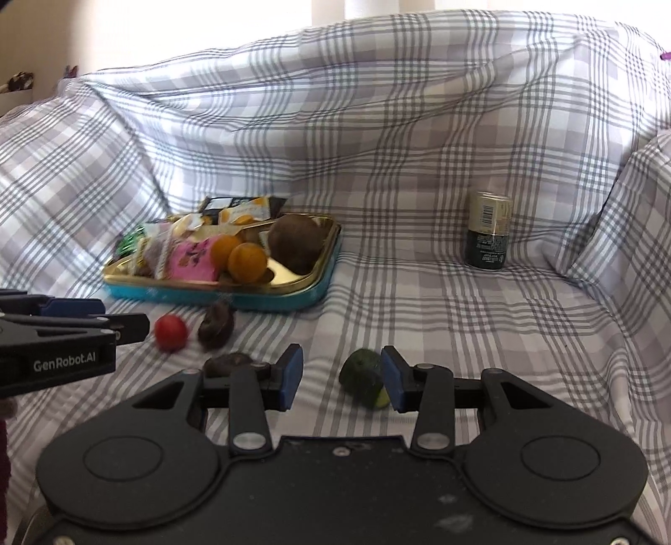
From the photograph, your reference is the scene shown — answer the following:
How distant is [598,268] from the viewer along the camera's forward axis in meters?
0.29

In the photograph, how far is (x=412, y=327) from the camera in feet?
0.91

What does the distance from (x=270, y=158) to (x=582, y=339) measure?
43.5cm

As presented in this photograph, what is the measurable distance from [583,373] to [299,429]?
0.24m

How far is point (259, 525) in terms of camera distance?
3.6 centimetres

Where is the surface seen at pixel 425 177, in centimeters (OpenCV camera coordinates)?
(10.8, -12.8, 38.9)

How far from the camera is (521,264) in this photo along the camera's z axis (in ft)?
1.22

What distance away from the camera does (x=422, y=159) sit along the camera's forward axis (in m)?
0.38

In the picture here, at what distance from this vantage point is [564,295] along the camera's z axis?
11.92 inches

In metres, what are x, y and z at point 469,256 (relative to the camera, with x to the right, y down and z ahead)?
(0.160, -0.024, 0.377)

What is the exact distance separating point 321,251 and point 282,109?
22.7cm

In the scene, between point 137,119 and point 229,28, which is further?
point 137,119

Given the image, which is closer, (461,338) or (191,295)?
(461,338)

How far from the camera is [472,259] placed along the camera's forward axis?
1.221 ft

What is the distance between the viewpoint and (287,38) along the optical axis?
33.6cm

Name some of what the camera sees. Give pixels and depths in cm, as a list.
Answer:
- brown round fruit (295, 241): 31.7 cm
- green fruit (363, 380): 19.5 cm
- blue wall (289, 300): 28.6 cm
- small red fruit (170, 332): 24.0 cm

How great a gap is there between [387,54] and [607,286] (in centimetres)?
40.1

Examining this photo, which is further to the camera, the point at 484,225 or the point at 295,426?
the point at 484,225
